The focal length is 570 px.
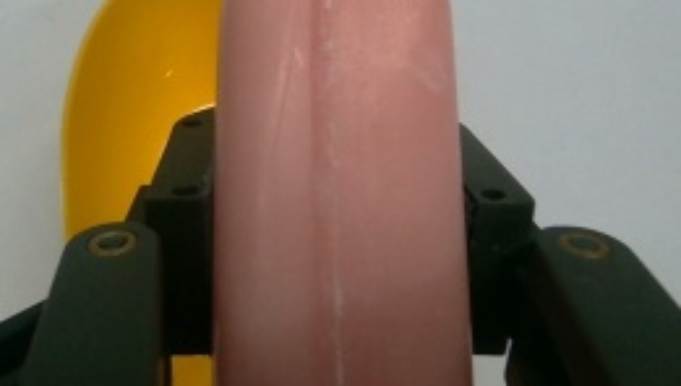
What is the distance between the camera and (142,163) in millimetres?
137

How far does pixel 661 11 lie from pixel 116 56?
187mm

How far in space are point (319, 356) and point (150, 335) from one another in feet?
0.057

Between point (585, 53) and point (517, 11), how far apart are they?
2.7 centimetres

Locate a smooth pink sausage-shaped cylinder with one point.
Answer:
(335,209)

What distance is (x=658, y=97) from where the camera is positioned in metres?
0.200

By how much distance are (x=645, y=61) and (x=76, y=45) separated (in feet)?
0.627

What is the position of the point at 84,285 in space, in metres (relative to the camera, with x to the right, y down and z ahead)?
(-0.030, 0.011, 0.063)

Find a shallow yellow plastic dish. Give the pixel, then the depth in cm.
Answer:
(131, 79), 13.0 cm

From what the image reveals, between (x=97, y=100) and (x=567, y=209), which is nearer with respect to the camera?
(x=97, y=100)

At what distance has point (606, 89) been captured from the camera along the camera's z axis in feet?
0.648

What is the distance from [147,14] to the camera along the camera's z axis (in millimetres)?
128

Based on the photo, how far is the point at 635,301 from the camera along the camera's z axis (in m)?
0.067

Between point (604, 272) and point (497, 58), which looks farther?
point (497, 58)

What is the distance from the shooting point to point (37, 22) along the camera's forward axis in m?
0.174

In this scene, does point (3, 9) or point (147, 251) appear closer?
point (147, 251)

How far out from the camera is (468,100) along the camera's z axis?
189 mm

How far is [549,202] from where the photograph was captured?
0.185 m

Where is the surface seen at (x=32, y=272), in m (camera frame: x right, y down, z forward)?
(-0.090, 0.024, 0.158)
